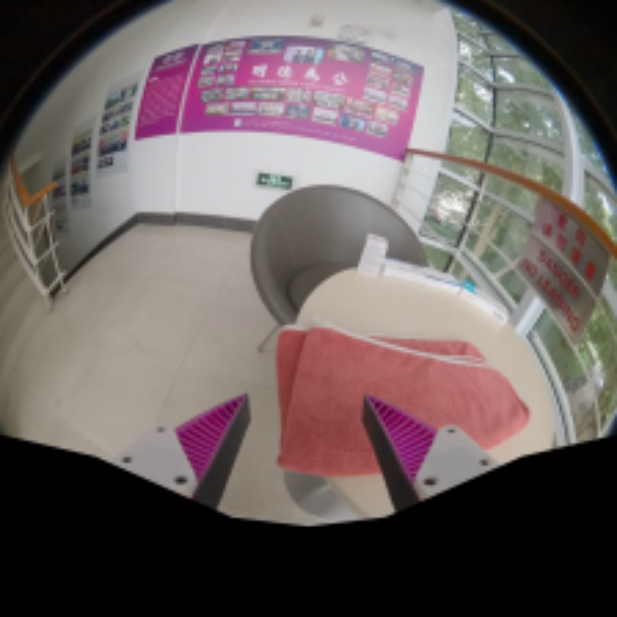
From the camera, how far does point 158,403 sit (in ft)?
2.842

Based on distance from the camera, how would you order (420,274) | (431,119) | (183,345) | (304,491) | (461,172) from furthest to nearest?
(461,172), (431,119), (183,345), (304,491), (420,274)

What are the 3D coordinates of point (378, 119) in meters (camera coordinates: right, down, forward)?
(0.616, -1.656, 1.565)

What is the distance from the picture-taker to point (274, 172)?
1.960 meters

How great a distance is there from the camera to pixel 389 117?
153.0 centimetres

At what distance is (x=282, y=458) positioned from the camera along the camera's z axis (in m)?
0.183

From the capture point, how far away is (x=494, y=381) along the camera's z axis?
0.275m

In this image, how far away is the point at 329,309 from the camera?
37.2cm

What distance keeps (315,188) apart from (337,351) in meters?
0.917

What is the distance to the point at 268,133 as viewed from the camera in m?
1.717

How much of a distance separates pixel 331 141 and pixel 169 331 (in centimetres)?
196.3

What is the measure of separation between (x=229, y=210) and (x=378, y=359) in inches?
92.23

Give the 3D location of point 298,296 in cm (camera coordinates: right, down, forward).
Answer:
(-3.8, -4.4, 91.9)

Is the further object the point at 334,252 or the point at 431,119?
the point at 431,119

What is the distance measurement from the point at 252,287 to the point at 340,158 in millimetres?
1392

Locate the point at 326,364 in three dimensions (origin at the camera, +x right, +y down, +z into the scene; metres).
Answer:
(0.019, 0.064, 0.263)

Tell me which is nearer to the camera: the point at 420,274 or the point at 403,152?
the point at 420,274

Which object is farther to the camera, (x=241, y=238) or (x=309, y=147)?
(x=241, y=238)

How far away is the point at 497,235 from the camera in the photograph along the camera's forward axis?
1.791 metres

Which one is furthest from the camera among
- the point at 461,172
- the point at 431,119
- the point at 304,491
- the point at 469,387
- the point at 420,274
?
the point at 461,172

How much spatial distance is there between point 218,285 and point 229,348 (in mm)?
576

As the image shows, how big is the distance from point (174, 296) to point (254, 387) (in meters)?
0.848

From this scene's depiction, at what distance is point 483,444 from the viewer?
19.4cm
